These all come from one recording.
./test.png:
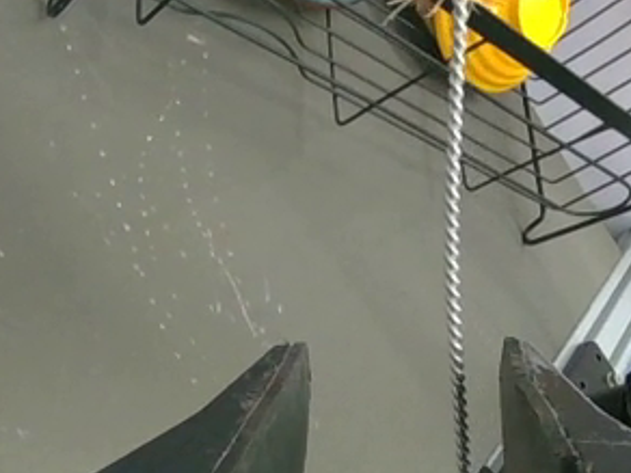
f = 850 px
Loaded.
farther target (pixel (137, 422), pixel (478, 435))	pixel (478, 435)
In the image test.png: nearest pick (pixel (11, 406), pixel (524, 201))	pixel (11, 406)
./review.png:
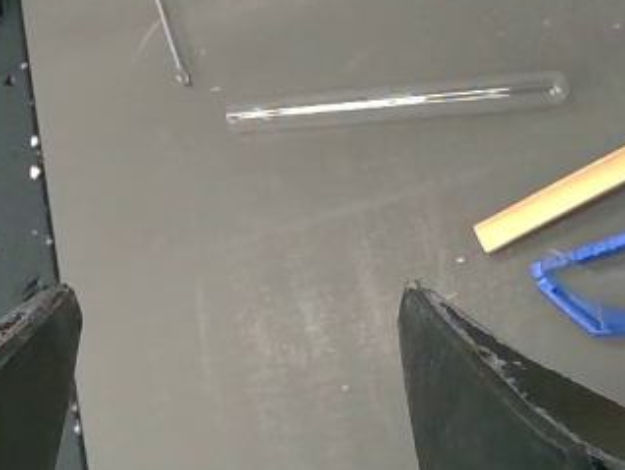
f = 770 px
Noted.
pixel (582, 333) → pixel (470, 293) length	5 cm
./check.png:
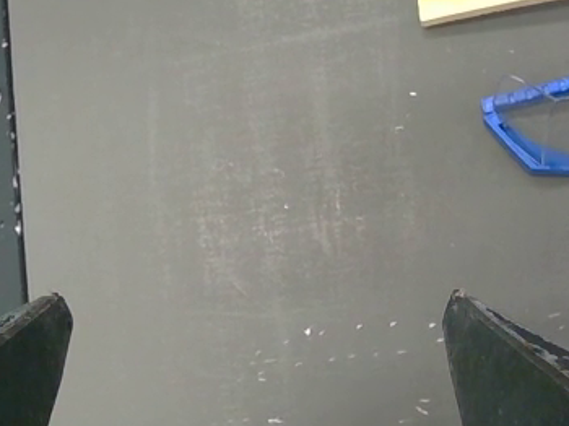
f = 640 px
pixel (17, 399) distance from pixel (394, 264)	18 cm
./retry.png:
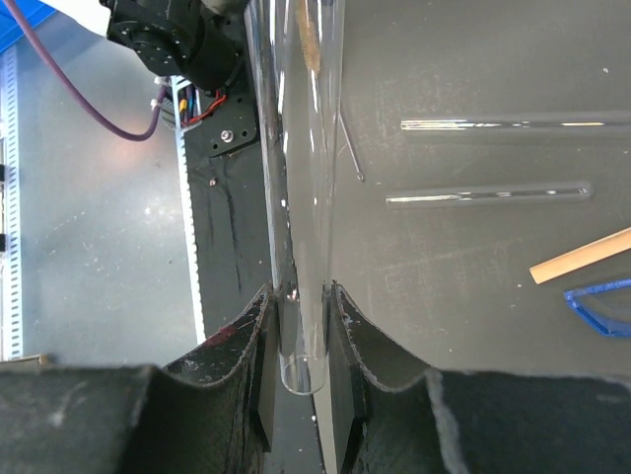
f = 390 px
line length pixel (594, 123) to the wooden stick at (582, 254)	10 cm
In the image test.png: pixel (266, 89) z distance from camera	52 cm
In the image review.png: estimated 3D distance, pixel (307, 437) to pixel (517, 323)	10 cm
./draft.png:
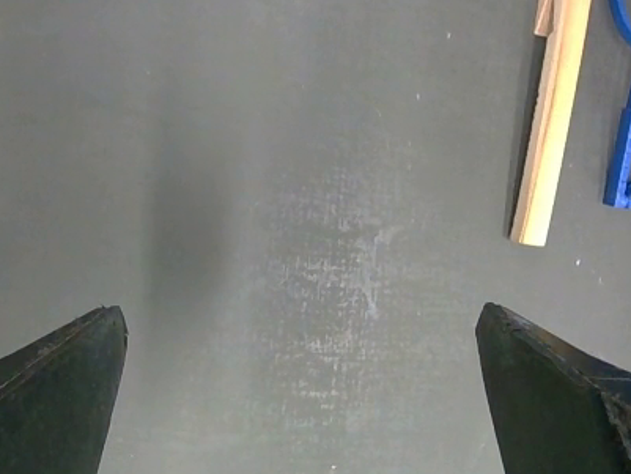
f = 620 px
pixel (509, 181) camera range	26 cm
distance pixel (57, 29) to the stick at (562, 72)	19 cm
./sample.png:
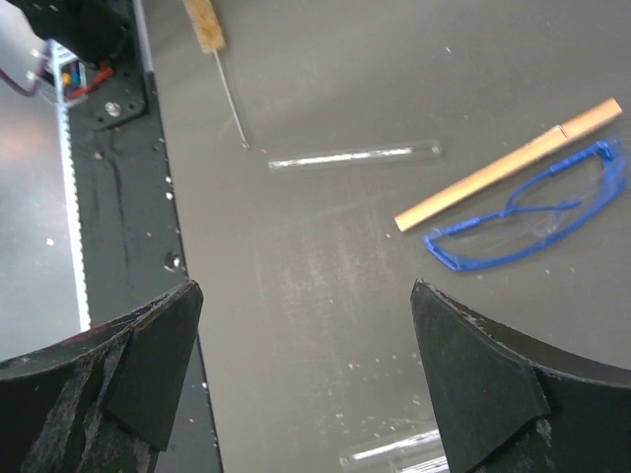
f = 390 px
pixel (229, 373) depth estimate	34 cm
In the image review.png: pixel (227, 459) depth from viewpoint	34 cm
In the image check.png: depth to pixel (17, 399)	12 cm
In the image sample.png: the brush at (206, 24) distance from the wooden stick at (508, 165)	32 cm
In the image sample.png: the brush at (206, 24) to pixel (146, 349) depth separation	28 cm
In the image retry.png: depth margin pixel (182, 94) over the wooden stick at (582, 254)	20 cm
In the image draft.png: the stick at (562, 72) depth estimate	25 cm
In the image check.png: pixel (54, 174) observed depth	31 cm
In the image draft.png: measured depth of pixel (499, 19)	26 cm
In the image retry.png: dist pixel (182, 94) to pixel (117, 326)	30 cm
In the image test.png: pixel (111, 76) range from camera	45 cm
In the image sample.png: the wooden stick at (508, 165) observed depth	29 cm
